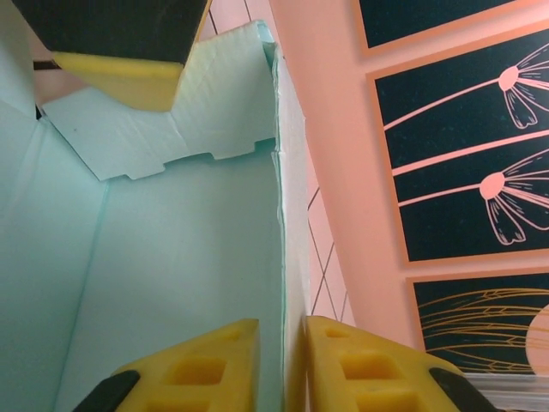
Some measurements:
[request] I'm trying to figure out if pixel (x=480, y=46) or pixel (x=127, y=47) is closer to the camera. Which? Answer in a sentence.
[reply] I'd say pixel (x=127, y=47).
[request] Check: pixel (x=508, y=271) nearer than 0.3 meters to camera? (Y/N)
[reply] N
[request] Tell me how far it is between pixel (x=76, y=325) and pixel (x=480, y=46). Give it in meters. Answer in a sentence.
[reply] It's about 0.530 meters.
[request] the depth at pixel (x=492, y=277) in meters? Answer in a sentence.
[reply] I'd say 0.552 meters.
